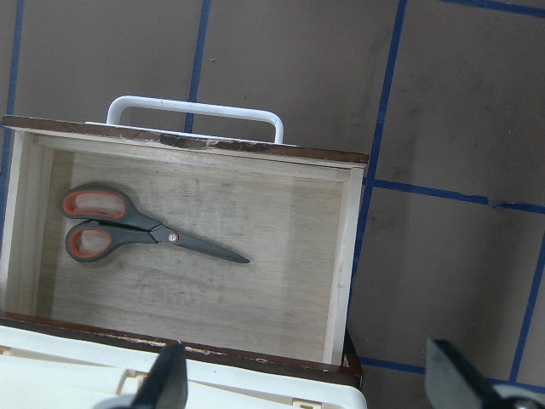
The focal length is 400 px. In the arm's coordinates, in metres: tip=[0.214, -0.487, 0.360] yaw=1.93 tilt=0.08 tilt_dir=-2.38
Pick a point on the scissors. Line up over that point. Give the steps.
Scissors: at (122, 226)
Going straight down, the gripper lands at: (295, 255)
Error right in the image ≈ -0.175 m
Error up in the image ≈ 0.034 m
Image right, in the arm's axes = (cos(yaw), sin(yaw)) = (cos(1.93), sin(1.93)) = (-0.352, 0.936)
Image up, in the arm's axes = (-sin(yaw), cos(yaw)) = (-0.936, -0.352)
Move = error right * image right + error up * image up = -0.175 * (-0.352, 0.936) + 0.034 * (-0.936, -0.352) = (0.030, -0.176) m
Goal = tip + move = (0.214, -0.487) + (0.030, -0.176) = (0.244, -0.663) m
Distance to move = sqrt(0.030^2 + (-0.176)^2) = 0.179 m
Lined up to begin with (within 0.02 m)? 0.179 >= 0.02, so no
